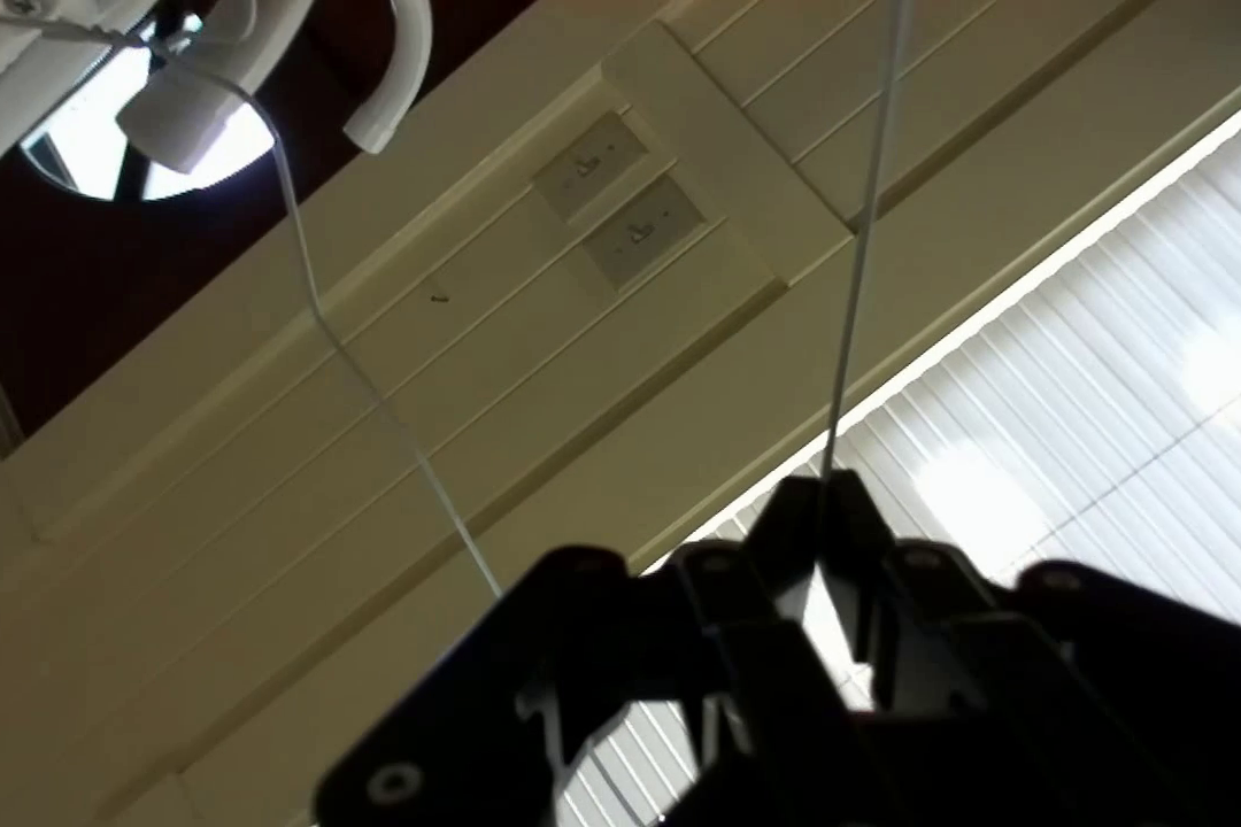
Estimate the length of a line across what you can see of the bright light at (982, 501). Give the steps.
Actual size ≈ 7.2 cm
Edge pixels: (948, 531), (1010, 478)
Apparent size = √((1010 − 948)² + (531 − 478)²) = 82 px
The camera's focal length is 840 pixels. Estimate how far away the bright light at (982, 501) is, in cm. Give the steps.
Distance = focal length × actual size ÷ apparent size = 840 × 7.2 ÷ 82 = 73.8 cm
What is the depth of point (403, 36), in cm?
36.1
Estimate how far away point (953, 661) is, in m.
0.100
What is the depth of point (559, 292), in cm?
87.7
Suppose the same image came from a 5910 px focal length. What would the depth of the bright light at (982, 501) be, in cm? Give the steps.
Distance = focal length × actual size ÷ apparent size = 5910 × 7.2 ÷ 82 = 518.9 cm
